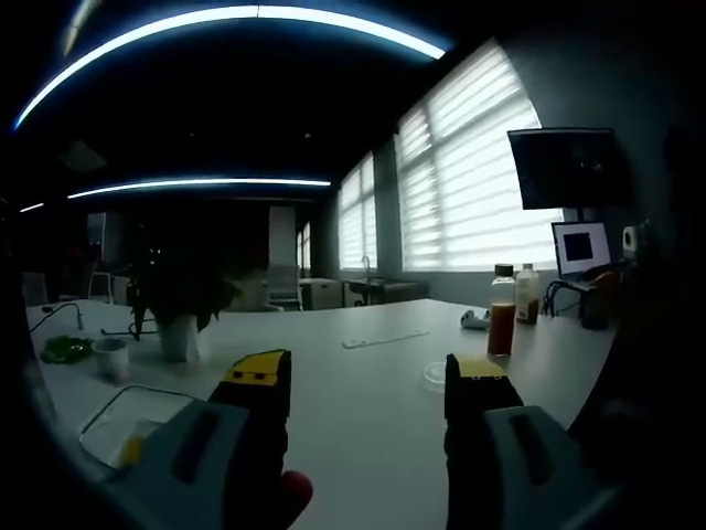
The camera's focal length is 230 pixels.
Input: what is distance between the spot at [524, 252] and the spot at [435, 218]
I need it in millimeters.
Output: I get 971 mm.
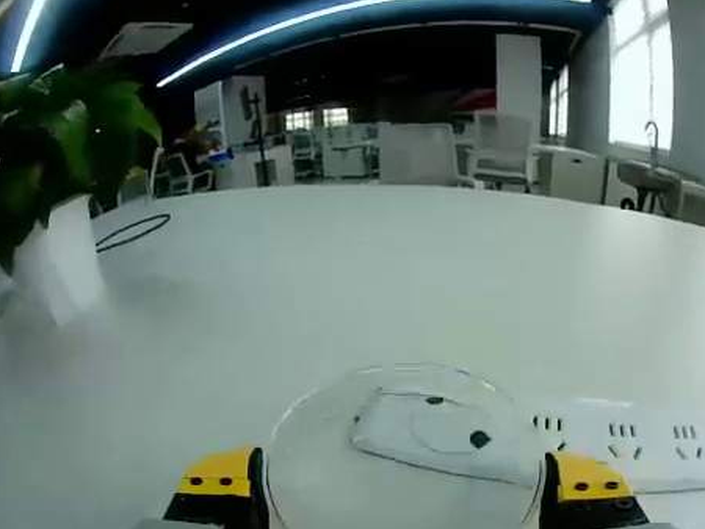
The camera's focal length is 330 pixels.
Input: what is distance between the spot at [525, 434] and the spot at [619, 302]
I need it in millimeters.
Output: I get 168 mm.
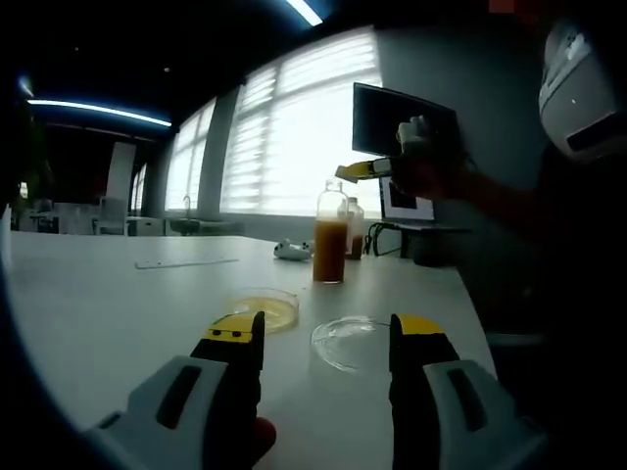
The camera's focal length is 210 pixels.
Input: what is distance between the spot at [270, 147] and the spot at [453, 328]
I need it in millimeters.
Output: I get 1914 mm.
